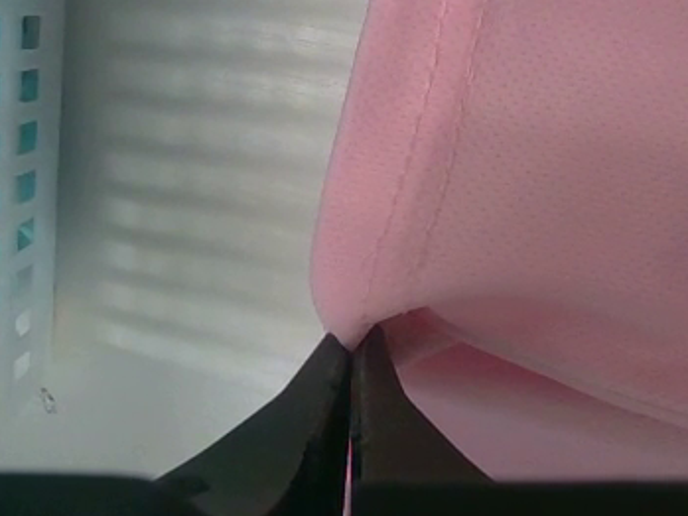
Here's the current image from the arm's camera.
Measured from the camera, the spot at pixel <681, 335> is 13.7 centimeters away.
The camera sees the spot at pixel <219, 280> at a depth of 17.8 centimeters.
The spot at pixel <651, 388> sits 14.3 centimeters from the camera.
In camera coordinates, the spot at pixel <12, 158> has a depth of 15.6 centimeters.
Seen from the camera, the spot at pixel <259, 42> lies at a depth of 16.0 centimeters.
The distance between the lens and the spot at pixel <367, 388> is 10.9 centimeters.
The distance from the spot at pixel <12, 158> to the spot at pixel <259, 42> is 5.4 centimeters.
